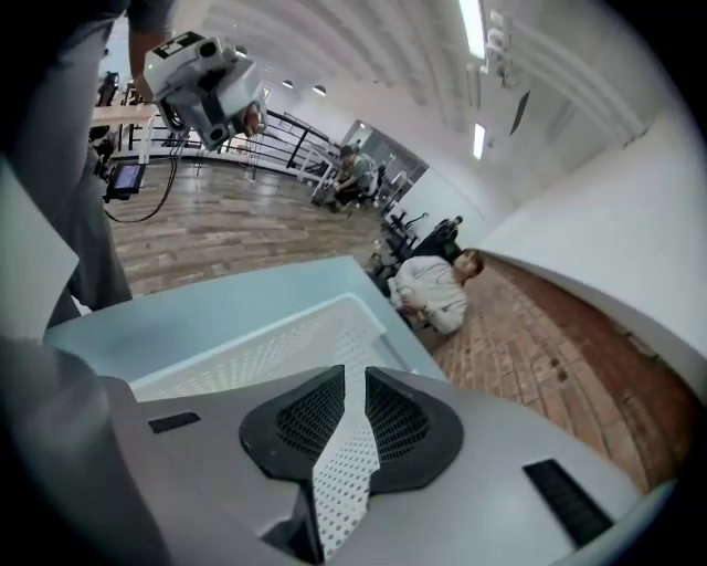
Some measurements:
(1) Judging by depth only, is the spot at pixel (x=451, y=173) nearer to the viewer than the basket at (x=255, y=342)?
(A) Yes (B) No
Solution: (B) No
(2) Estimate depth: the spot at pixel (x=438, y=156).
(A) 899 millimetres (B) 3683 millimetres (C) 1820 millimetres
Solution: (B) 3683 millimetres
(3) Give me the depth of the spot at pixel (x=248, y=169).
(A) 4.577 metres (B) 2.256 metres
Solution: (B) 2.256 metres
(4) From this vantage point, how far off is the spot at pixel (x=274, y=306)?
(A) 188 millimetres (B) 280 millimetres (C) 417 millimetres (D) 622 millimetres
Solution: (C) 417 millimetres
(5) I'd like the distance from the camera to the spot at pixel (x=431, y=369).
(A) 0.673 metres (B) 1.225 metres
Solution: (A) 0.673 metres
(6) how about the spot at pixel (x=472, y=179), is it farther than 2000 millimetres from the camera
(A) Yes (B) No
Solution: (A) Yes
